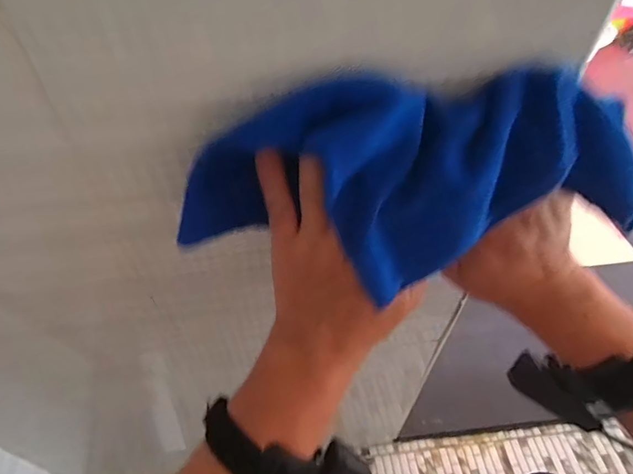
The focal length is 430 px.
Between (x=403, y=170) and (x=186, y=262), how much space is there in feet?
0.636

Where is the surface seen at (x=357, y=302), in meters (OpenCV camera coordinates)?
(0.025, 0.041, 0.278)

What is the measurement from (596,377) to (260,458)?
0.810 feet

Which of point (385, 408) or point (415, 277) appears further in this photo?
point (385, 408)

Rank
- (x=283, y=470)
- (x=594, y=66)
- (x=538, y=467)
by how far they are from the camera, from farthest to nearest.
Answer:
(x=594, y=66) → (x=538, y=467) → (x=283, y=470)

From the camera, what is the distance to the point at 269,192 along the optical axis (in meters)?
0.269

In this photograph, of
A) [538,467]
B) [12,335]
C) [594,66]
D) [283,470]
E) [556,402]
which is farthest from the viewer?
[594,66]

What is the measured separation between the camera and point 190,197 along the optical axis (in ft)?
0.806

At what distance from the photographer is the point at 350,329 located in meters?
0.281

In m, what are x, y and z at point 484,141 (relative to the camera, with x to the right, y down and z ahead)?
(0.092, -0.053, 0.240)

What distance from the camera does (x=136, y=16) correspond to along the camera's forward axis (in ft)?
1.696

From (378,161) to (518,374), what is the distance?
0.765 ft

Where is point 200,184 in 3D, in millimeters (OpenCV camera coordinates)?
(-68, -31, 246)

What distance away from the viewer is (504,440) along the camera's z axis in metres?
0.868

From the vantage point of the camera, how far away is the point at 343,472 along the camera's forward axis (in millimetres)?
292

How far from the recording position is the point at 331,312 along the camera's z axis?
282 millimetres

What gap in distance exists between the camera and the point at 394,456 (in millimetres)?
847

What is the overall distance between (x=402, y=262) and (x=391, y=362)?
0.724 meters

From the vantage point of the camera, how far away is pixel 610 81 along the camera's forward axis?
168.6 cm

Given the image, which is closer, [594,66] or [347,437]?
[347,437]

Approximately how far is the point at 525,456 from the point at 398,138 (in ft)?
2.756

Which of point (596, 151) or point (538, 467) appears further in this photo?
point (538, 467)

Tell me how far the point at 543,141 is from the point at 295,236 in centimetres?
15.4
